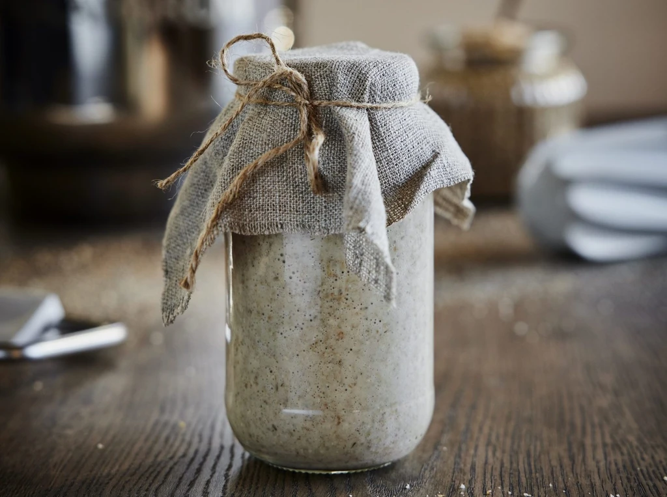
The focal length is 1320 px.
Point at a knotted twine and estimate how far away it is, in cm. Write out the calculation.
Location: (305, 135)
Opposite edges: (181, 284), (307, 81)
Size in the image = √((307 - 181)² + (284 - 81)²) = 239 px
Real size ≈ 9.8 cm
Depth = focal length × real size / size in the image = 1320 × 9.8 / 239 = 54.1 cm
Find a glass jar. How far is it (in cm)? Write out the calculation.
Location: (329, 349)
Opposite edges: (320, 471), (337, 235)
Size in the image = √((337 - 320)² + (471 - 235)²) = 237 px
Real size ≈ 10.2 cm
Depth = focal length × real size / size in the image = 1320 × 10.2 / 237 = 56.8 cm
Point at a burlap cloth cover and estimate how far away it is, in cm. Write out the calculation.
Location: (349, 165)
Opposite edges: (167, 223), (442, 122)
Size in the image = √((442 - 167)² + (223 - 122)²) = 293 px
Real size ≈ 12.1 cm
Depth = focal length × real size / size in the image = 1320 × 12.1 / 293 = 54.5 cm
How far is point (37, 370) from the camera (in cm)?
72.9
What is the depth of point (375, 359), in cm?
56.5
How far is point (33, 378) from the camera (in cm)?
71.7
